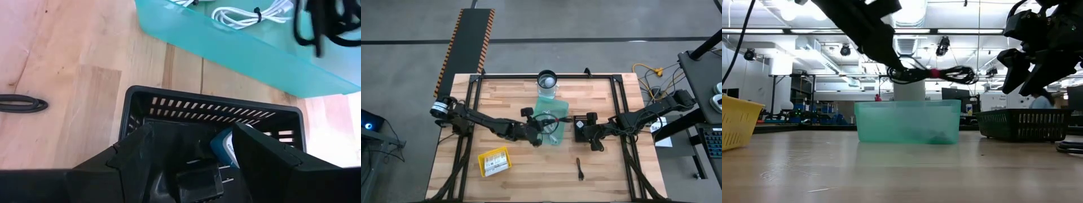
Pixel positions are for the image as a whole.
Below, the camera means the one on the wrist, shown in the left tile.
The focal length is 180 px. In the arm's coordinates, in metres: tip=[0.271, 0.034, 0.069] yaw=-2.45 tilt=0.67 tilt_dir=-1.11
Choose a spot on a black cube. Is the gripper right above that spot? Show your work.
Black cube: at (197, 181)
Spot straight below the gripper: (175, 141)
Offset right in the image ≈ 0.014 m
Offset up in the image ≈ -0.035 m
Image right, in the arm's axes = (cos(yaw), sin(yaw)) = (cos(-2.45), sin(-2.45)) = (-0.770, -0.638)
Image up, in the arm's axes = (-sin(yaw), cos(yaw)) = (0.638, -0.770)
Move = offset right * image right + offset up * image up = 0.014 * (-0.770, -0.638) + (-0.035) * (0.638, -0.770) = (-0.033, 0.018) m
Target = tip + move = (0.271, 0.034) + (-0.033, 0.018) = (0.238, 0.052) m
Distance to move = sqrt((-0.033)^2 + 0.018^2) = 0.038 m
Lined up (within 0.02 m)? 0.038 >= 0.02, so no
